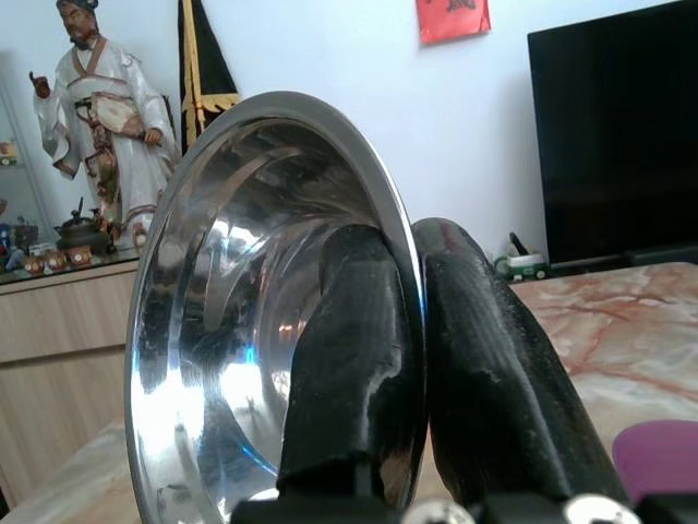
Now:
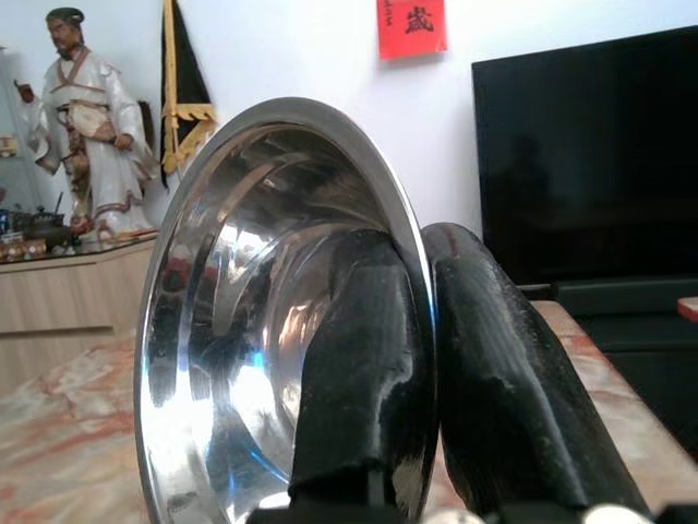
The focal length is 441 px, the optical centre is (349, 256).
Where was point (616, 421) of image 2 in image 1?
out of view
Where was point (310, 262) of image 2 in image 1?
moved
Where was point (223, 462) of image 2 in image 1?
moved
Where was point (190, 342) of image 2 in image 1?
moved
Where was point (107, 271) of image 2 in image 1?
hidden
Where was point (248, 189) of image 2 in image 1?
moved
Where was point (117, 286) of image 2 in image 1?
hidden
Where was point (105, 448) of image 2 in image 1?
hidden
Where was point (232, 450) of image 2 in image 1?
moved
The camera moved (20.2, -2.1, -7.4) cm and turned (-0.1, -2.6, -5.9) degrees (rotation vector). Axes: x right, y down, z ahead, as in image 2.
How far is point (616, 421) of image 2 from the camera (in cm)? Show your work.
Match in image 1: out of view, so can't triangulate
Depth by eye: about 44.6 cm
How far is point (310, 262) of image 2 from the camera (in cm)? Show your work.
Match in image 1: it moved, so can't triangulate
Depth by eye: about 15.4 cm
